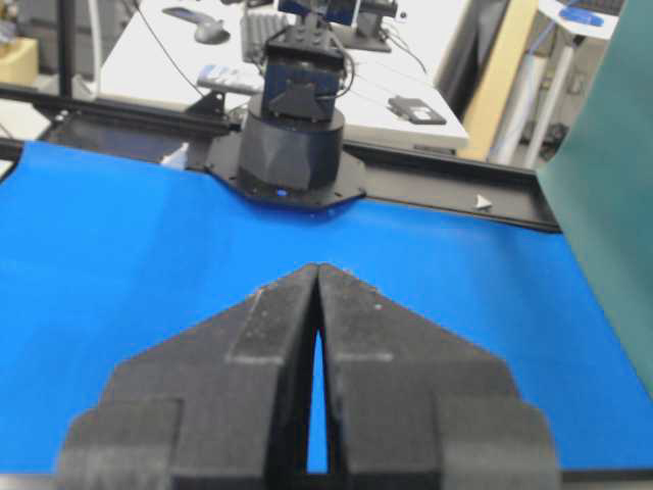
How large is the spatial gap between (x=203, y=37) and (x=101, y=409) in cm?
135.8

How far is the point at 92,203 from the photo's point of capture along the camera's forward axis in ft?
2.32

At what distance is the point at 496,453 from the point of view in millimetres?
78

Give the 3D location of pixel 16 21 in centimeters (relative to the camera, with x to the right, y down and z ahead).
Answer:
(-151.5, -115.1, 327.8)

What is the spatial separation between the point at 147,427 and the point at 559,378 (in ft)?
1.95

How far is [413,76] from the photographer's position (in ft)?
4.84

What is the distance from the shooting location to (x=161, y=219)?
2.324 feet

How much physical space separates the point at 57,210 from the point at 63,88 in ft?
1.10

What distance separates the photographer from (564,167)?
0.91 meters

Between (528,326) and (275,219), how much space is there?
11.60 inches

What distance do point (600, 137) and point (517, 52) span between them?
1.91m

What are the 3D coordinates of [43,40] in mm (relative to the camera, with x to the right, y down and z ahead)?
(-1409, -1080, 3341)

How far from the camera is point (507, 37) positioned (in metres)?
2.55

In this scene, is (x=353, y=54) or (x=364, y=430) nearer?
(x=364, y=430)

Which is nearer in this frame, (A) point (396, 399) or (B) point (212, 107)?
(A) point (396, 399)

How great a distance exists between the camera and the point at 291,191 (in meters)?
0.78

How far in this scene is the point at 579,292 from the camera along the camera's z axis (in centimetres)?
73.9

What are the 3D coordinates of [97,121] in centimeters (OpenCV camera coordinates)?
(-30.3, -17.8, 89.1)

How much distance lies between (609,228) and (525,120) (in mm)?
2145

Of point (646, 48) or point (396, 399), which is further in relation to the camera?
point (646, 48)

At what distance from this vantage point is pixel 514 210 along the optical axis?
34.62 inches

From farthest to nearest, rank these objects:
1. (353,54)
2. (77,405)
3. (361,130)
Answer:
(353,54) > (361,130) > (77,405)

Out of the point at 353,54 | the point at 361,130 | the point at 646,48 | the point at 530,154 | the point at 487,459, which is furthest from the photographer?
the point at 530,154
